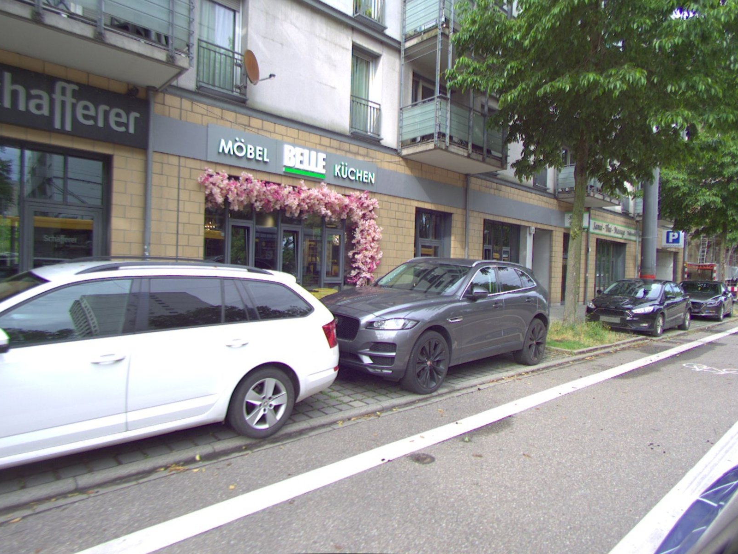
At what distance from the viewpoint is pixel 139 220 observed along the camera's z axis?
25.5 feet

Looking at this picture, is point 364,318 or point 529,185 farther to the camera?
point 529,185

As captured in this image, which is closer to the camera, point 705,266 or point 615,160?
point 615,160

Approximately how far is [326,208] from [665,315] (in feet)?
30.3

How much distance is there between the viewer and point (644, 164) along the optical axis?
10549mm

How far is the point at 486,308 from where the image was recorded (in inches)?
255

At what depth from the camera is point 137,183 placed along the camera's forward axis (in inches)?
304

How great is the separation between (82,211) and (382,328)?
18.4ft

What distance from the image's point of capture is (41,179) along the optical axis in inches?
542

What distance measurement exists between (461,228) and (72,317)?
1168 centimetres

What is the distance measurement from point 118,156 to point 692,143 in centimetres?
1196

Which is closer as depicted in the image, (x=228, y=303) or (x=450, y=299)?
(x=228, y=303)

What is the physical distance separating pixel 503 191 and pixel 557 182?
163 inches

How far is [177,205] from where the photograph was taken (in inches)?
323

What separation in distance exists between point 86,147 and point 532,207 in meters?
14.6

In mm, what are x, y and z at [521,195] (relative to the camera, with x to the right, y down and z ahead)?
(5408, -2787, 16628)

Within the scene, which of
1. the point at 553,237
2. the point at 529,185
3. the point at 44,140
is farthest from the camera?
the point at 553,237

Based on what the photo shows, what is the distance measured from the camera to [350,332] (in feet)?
18.7

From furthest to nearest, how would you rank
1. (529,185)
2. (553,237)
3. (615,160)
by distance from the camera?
1. (553,237)
2. (529,185)
3. (615,160)

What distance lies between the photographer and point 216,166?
8.67 m

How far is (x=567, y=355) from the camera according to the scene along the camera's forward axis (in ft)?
28.1

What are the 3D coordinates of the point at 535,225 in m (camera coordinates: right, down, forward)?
(6.18, -1.84, 17.43)

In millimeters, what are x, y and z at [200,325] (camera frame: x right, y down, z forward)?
(-1595, 443, 4257)
